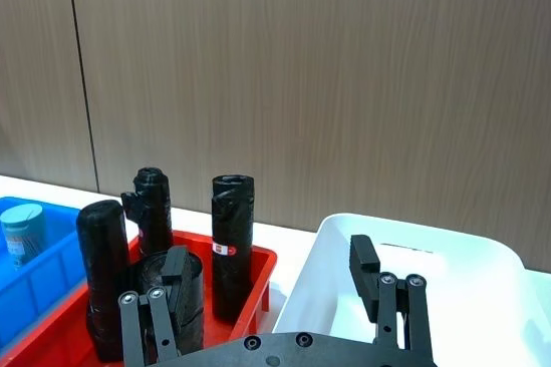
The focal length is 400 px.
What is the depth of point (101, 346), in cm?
38.3
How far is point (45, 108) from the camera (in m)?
0.722
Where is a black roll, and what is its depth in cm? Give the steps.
Position in the image: (233, 201)
Edges: (213, 248), (251, 248)
Size in the image = 251 - 213 = 38 px
True size: about 4.1 cm
Depth = focal length * true size / size in the image = 400 * 4.1 / 38 = 43.2 cm
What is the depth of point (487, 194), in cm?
52.7
